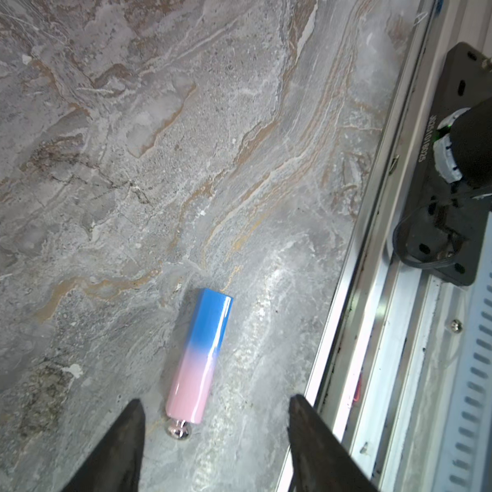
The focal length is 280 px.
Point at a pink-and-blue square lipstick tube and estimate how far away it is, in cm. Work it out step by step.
Location: (190, 390)
Endpoints: (180, 360), (214, 369)
Size in pixels = sqrt((214 - 180)^2 + (369 - 360)^2) = 35 px
Real size: about 1.9 cm
Depth = focal length * real size / size in pixels = 280 * 1.9 / 35 = 15.2 cm
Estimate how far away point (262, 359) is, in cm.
18.3
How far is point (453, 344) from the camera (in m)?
0.216
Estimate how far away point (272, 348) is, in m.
0.185
